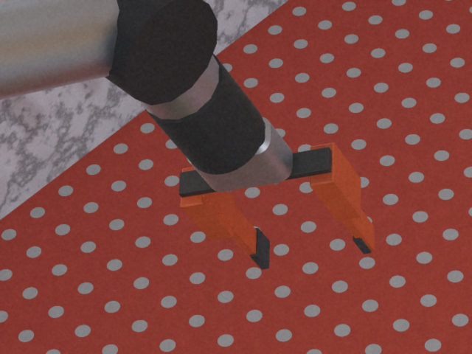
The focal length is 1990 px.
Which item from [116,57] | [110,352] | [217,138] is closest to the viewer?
[116,57]

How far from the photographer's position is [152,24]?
1137 mm

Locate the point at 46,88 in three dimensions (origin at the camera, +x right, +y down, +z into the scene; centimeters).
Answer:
(-10.8, -5.0, 113.4)

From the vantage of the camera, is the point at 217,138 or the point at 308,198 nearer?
the point at 217,138

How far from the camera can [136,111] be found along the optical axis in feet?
6.332

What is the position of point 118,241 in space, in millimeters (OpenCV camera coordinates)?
(-108, 59, 1816)

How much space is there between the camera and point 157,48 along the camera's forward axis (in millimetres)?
1150

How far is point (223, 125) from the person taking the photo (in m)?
1.244

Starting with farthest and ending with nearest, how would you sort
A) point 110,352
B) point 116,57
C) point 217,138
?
point 110,352 → point 217,138 → point 116,57

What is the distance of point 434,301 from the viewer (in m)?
1.716

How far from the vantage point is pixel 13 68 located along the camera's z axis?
1.098 m

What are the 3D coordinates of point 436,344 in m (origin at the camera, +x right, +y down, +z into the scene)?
(0.170, 0.141, 1.682)

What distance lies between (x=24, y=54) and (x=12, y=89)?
22 mm

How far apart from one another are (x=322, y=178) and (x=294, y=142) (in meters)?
0.561

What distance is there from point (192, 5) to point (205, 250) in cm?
66.3

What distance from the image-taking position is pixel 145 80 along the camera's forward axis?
1157 millimetres

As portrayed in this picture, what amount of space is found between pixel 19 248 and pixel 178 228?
0.485ft

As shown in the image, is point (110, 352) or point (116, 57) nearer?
point (116, 57)

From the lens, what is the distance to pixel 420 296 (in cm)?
172.2

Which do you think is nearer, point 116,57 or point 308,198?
point 116,57

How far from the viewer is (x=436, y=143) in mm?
1854

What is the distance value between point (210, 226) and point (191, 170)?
0.149ft

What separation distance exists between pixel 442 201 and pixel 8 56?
777 mm
